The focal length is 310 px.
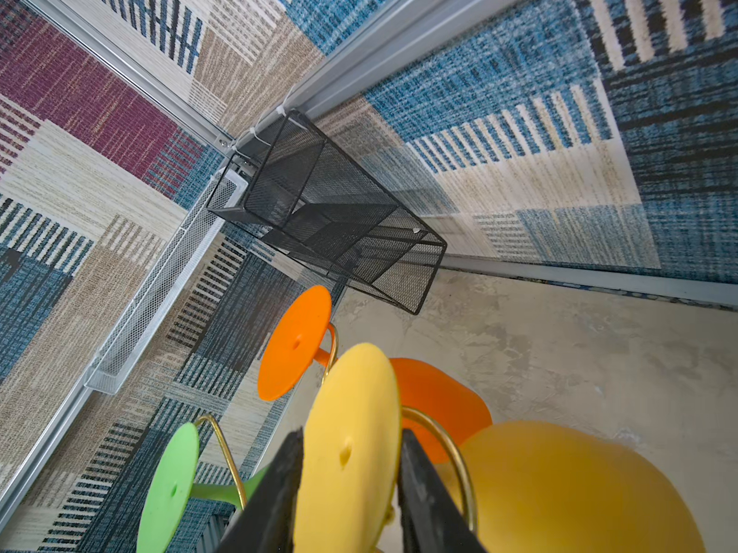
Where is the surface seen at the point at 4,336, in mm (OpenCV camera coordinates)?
(-637, 98, 505)

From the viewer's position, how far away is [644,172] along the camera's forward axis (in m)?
0.292

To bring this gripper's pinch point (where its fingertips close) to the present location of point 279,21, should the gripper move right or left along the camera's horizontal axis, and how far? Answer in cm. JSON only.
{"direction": "left", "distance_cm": 8.6}

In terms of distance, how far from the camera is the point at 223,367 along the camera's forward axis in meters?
0.732

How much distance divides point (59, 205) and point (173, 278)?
0.220m

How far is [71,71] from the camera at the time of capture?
51.6 cm

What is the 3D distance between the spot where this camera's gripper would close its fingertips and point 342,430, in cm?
2.4

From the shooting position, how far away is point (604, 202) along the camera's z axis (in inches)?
13.43

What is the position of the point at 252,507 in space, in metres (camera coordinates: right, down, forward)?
(-0.025, 0.045, 0.065)

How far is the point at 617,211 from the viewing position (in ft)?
1.132

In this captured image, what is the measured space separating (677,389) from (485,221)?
268 mm

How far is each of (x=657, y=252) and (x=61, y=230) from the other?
2.947ft

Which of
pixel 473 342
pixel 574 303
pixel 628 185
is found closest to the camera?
pixel 628 185

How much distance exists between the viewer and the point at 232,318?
732 mm

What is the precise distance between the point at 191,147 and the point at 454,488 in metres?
0.741

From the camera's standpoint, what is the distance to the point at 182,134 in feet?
2.061

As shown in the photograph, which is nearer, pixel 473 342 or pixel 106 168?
pixel 473 342

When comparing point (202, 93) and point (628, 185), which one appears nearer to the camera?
point (628, 185)

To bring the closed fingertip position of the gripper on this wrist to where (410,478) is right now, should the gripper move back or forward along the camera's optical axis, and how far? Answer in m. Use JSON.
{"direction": "back", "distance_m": 0.018}

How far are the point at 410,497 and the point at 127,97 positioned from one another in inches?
30.62

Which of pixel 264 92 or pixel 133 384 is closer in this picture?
pixel 264 92

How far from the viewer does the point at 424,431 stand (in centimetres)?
21.9

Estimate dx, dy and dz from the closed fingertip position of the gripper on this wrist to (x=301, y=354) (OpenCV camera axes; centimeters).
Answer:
(-3.4, -0.6, 8.9)

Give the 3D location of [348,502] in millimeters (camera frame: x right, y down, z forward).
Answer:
(-7, 66, 98)

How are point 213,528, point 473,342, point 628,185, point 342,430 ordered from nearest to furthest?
1. point 342,430
2. point 628,185
3. point 473,342
4. point 213,528

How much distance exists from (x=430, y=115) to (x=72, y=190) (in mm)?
638

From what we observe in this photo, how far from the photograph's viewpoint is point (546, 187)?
1.193ft
